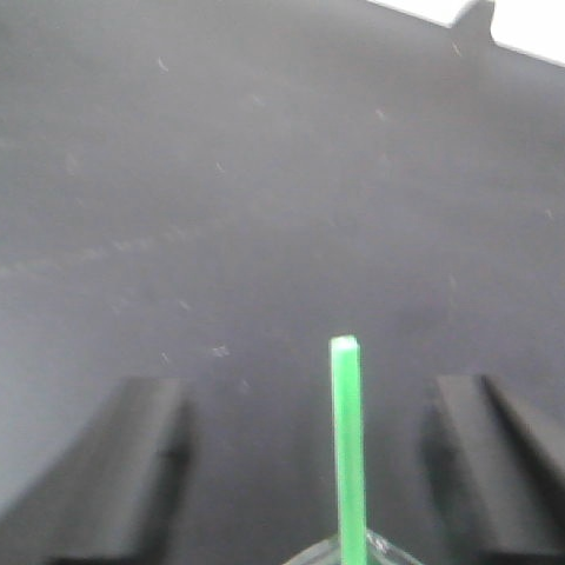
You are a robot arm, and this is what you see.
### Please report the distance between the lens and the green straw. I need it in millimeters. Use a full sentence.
The photo places the green straw at a depth of 123 millimetres.

